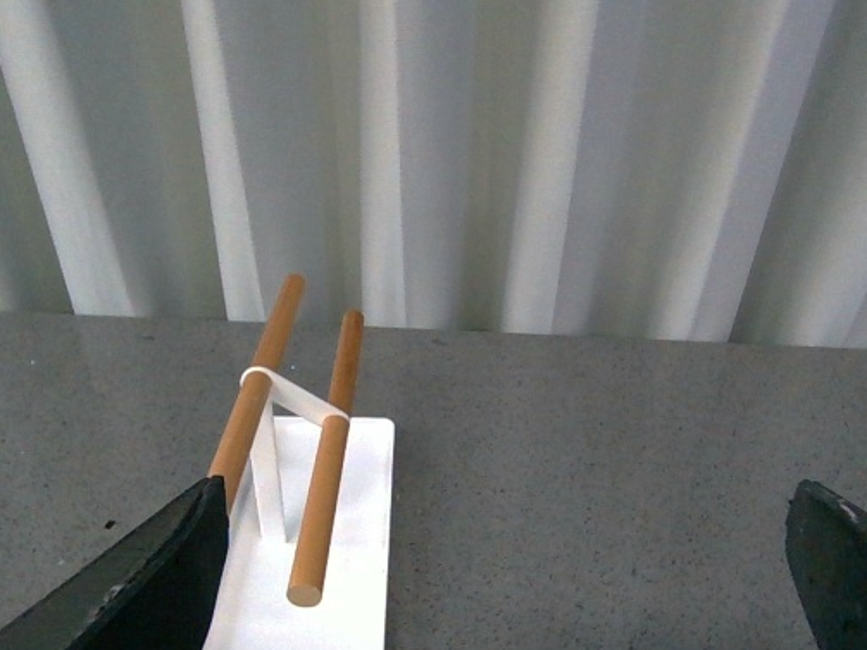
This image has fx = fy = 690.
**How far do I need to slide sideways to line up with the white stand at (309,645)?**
It's 81 millimeters to the left.

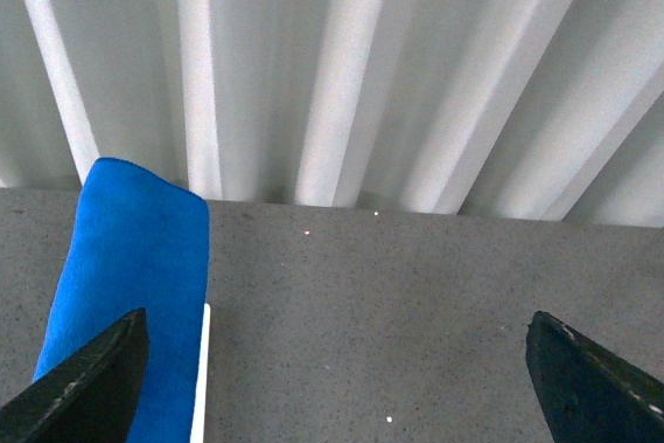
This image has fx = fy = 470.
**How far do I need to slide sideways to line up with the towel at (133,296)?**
It's 119 millimeters to the left.

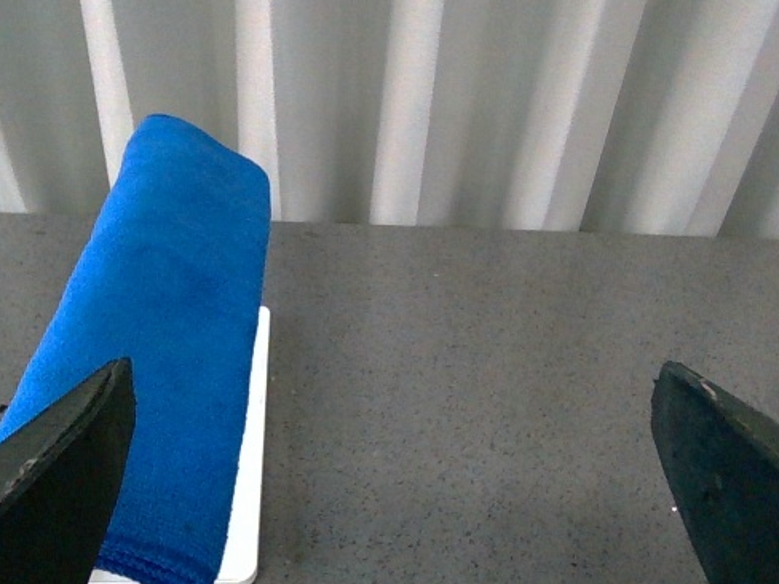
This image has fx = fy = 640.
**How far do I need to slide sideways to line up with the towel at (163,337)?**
It's 83 millimeters to the left.

